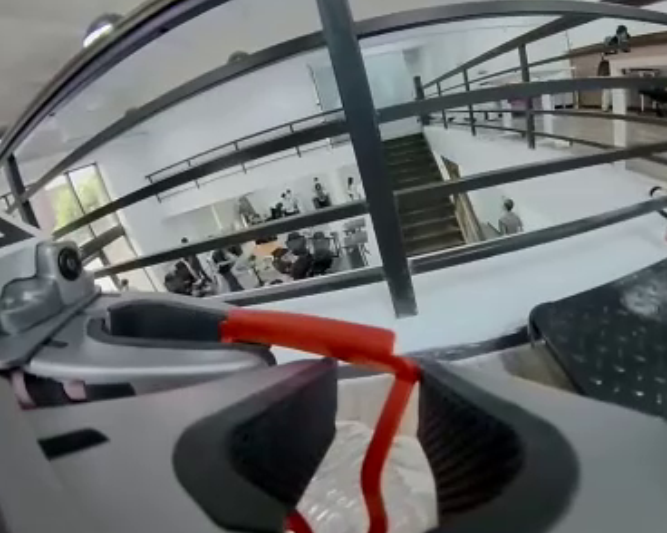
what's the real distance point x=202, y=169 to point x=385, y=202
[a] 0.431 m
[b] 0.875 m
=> [a] 0.431 m
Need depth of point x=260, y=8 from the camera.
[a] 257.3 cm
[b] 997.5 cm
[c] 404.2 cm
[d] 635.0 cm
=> [c] 404.2 cm
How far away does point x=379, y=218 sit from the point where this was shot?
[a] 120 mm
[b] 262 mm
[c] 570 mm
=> [c] 570 mm
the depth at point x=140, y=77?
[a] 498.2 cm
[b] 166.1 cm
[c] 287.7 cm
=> [a] 498.2 cm
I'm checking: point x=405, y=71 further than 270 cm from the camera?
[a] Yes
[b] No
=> [a] Yes
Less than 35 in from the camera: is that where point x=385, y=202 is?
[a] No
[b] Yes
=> [b] Yes
